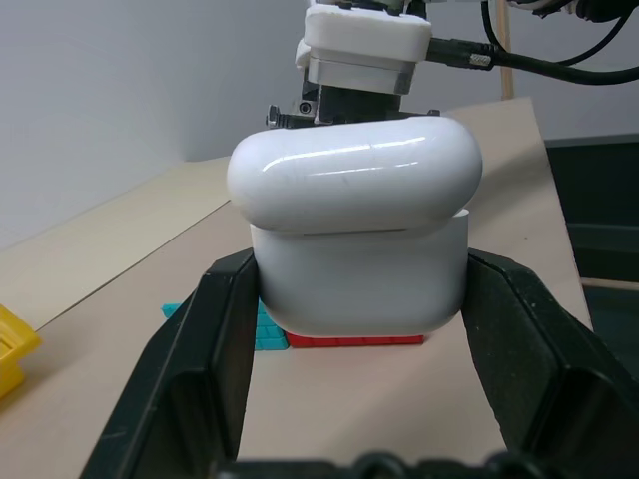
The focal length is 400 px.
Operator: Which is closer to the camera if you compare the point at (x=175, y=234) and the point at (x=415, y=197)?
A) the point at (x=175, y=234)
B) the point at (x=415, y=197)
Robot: B)
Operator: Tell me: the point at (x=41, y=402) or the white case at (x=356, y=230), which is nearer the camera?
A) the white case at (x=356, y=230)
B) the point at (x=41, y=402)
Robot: A)
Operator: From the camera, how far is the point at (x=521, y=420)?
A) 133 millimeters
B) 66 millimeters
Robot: B)
